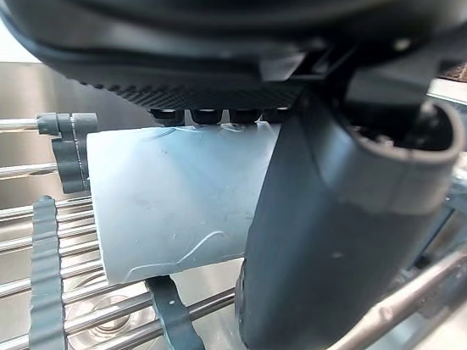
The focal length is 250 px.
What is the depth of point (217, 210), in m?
0.09
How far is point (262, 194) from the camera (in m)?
0.07
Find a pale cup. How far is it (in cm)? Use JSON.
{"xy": [169, 197], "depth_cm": 8.5}
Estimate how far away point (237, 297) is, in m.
0.09
